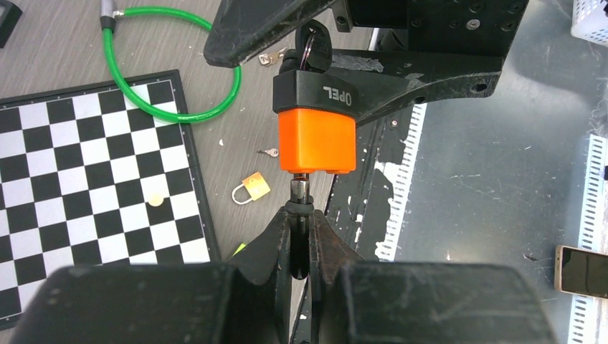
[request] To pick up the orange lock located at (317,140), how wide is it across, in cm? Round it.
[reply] around 4 cm
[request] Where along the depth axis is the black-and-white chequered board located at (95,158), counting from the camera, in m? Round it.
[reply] around 0.45 m
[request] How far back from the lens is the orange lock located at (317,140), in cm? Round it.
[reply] around 13 cm
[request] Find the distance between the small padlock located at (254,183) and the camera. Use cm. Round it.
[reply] around 49 cm
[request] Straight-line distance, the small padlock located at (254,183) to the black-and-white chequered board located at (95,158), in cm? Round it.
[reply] around 23 cm
